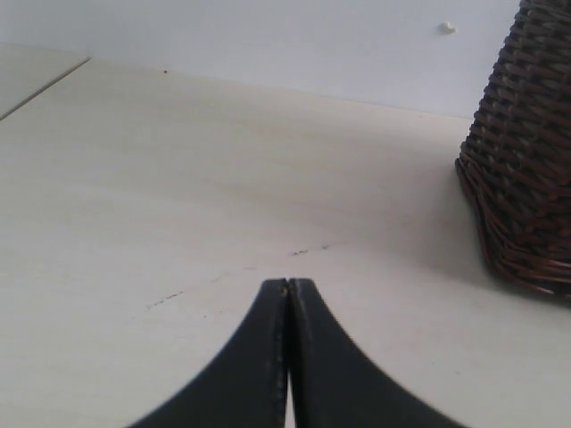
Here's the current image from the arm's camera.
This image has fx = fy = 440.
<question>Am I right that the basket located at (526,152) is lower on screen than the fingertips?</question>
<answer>no</answer>
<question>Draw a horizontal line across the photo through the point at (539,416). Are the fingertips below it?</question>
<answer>no</answer>
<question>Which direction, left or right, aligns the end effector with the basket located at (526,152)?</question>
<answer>right</answer>
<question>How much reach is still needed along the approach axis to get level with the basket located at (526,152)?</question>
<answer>241 mm</answer>
